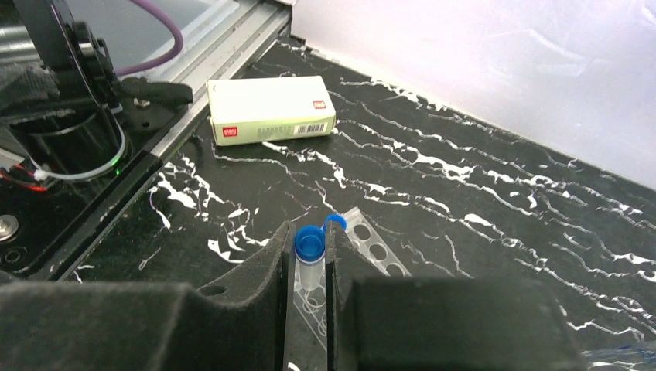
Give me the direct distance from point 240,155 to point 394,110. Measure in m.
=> 0.185 m
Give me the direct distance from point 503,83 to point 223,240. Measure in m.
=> 0.385 m
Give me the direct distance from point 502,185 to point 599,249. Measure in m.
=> 0.110 m
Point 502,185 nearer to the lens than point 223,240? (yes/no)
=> No
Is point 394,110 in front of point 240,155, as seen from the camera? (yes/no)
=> No
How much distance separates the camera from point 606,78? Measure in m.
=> 0.378 m
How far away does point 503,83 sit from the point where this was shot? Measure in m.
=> 0.422 m
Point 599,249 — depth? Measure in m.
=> 0.331 m
